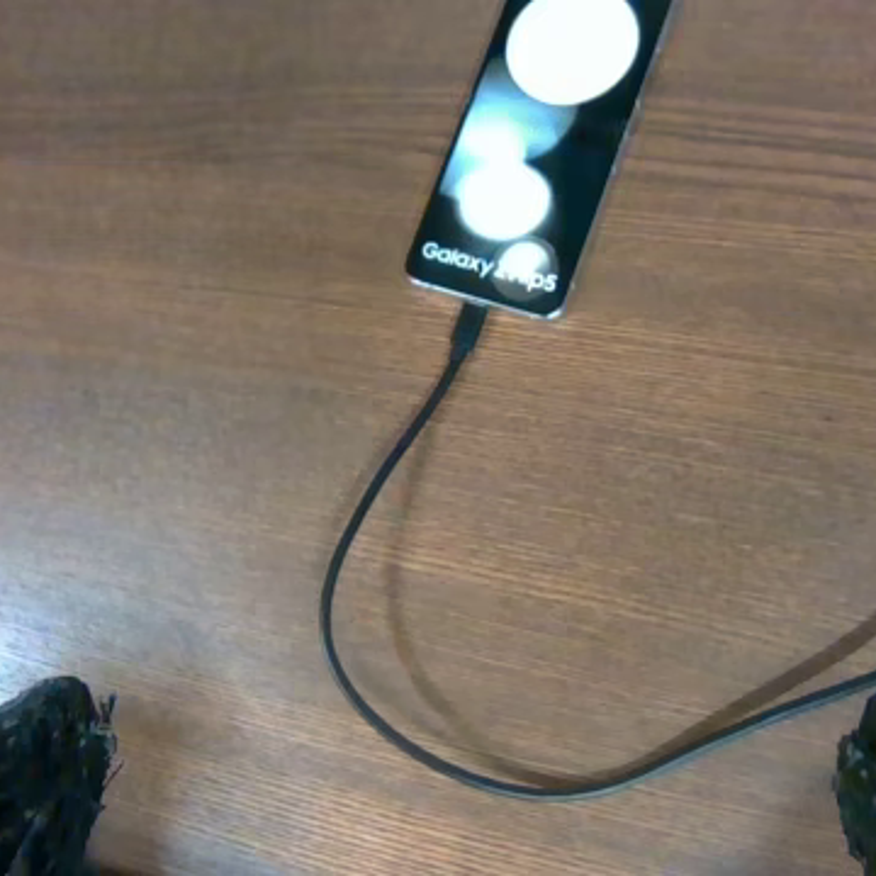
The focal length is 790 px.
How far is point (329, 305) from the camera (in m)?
0.344
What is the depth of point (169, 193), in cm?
37.4
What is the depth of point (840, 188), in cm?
30.4
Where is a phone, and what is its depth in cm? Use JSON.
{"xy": [529, 169], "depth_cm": 33.2}
